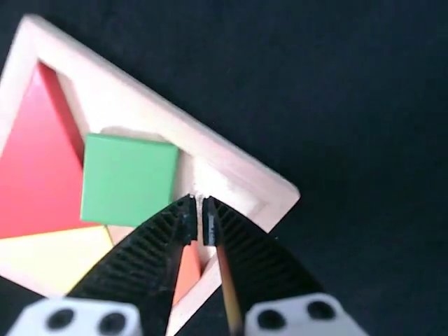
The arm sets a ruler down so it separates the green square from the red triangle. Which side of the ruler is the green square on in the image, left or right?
right
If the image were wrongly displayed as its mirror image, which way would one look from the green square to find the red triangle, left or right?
right
